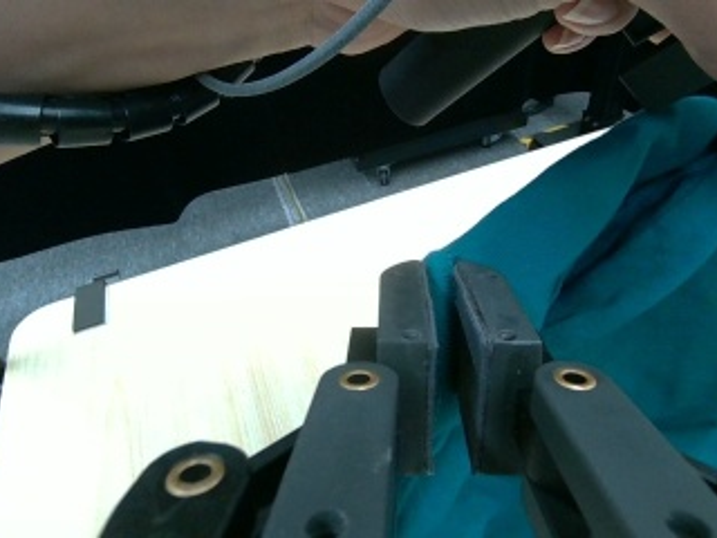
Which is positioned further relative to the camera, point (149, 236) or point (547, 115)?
point (547, 115)

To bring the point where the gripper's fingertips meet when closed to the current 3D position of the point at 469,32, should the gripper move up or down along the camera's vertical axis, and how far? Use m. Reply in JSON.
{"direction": "up", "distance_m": 0.076}

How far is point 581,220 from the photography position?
14.1 centimetres

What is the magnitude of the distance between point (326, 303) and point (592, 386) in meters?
0.279

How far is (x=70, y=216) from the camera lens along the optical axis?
1.188 meters

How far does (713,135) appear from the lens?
5.89 inches

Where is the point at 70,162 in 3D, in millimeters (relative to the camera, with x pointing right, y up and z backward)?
(-632, 235, -1113)

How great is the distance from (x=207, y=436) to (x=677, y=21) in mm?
280

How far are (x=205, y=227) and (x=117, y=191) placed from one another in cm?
28.3

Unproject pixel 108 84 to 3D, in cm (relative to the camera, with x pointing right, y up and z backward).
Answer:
(-5.5, 4.1, -11.2)

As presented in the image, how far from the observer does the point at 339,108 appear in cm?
122.5

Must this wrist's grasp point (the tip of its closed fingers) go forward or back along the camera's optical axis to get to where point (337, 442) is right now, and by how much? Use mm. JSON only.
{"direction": "back", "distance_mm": 54}

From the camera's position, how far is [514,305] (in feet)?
0.282

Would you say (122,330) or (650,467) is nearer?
(650,467)

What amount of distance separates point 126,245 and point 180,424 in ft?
4.137

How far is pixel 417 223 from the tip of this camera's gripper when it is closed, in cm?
28.5

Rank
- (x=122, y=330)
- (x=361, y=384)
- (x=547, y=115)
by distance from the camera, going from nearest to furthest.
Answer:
(x=361, y=384)
(x=122, y=330)
(x=547, y=115)

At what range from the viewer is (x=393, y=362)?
7.8cm

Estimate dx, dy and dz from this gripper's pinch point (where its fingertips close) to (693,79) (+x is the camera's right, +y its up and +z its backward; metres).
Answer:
(0.078, 0.060, -0.018)

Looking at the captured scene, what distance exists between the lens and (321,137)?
1269 millimetres

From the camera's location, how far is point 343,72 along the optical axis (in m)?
1.168

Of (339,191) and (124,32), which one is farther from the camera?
(339,191)

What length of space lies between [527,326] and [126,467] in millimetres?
267

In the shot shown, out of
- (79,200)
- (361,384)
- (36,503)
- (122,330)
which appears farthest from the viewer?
(79,200)

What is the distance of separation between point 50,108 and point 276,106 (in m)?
1.136

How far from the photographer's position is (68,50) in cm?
10.3

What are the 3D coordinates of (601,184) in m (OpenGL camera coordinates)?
(0.074, 0.026, -0.143)
